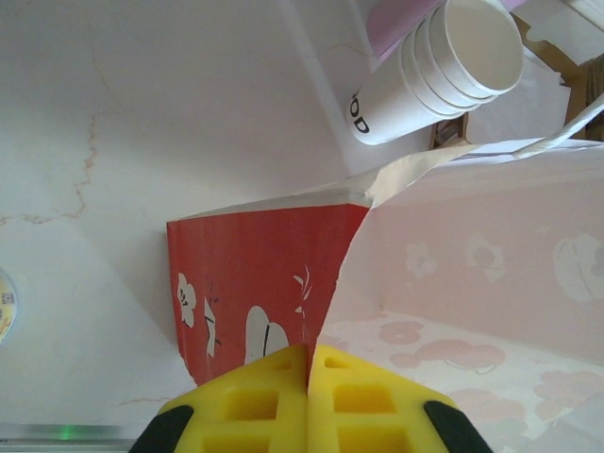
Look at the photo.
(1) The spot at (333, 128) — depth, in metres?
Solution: 0.400
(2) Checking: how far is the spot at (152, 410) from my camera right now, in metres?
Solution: 0.289
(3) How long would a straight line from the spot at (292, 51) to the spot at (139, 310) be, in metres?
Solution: 0.296
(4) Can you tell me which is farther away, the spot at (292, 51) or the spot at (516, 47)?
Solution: spot at (292, 51)
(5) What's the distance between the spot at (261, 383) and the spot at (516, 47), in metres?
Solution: 0.336
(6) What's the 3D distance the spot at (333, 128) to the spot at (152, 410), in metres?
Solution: 0.312
